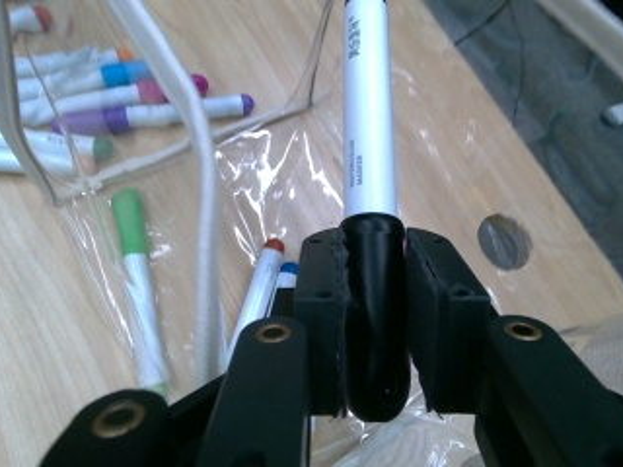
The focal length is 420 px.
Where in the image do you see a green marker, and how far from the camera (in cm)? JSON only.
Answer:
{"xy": [135, 283], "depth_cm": 26.4}

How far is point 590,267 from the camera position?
0.354 metres

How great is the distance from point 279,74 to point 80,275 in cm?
21.5

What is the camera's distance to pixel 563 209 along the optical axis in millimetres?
371

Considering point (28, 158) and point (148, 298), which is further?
point (148, 298)

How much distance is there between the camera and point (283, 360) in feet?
0.207

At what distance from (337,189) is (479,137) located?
6.04 inches

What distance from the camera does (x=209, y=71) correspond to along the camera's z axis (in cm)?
34.5

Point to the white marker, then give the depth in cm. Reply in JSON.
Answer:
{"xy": [368, 117], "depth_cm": 11.5}

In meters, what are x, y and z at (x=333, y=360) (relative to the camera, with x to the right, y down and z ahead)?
(0.004, 0.023, 0.077)

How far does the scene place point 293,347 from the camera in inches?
2.61

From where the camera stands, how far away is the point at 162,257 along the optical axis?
28.6 centimetres

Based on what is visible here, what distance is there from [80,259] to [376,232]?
240 mm

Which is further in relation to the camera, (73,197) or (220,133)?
(220,133)

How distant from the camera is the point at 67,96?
0.299 meters

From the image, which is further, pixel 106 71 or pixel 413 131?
pixel 413 131

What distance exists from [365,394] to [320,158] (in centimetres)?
26.6

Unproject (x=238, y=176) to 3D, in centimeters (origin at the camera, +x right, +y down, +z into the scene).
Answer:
(-5.3, -4.2, 31.7)

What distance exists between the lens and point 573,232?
0.363 m
